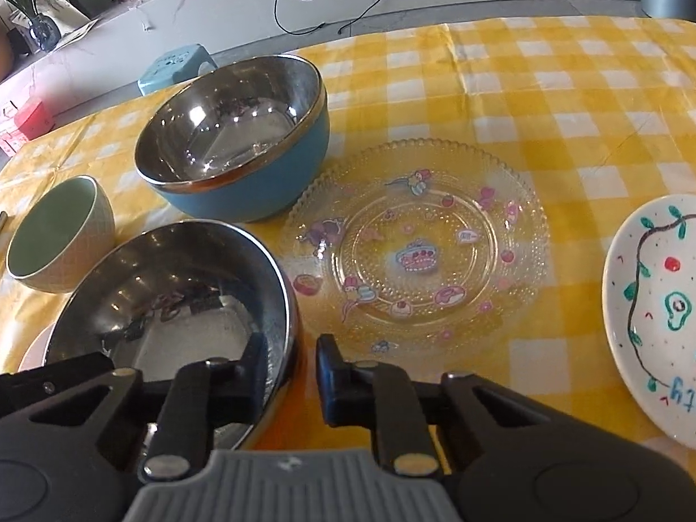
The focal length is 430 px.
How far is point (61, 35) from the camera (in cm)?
153.4
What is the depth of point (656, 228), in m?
0.168
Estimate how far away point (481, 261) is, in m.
0.208
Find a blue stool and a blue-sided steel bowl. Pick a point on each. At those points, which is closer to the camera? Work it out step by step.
Blue stool: at (187, 62), depth ≈ 115.1 cm
Blue-sided steel bowl: at (238, 143), depth ≈ 27.9 cm
Comparison: 27.9 < 115.1
Closer to the camera: blue-sided steel bowl
